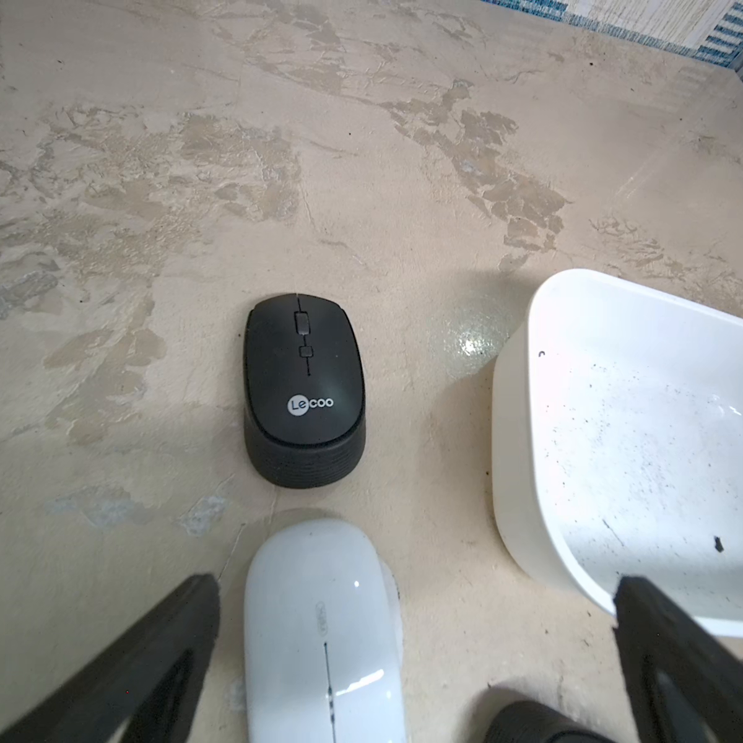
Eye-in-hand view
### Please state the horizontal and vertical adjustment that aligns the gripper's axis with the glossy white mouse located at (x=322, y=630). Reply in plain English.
To point right at the glossy white mouse located at (x=322, y=630), I need to shift 3.8 centimeters left and 6.6 centimeters down.

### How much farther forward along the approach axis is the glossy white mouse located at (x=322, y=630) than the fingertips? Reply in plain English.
Moving straight along its axis, the tool tip reaches the level of the glossy white mouse located at (x=322, y=630) after 3.4 centimeters.

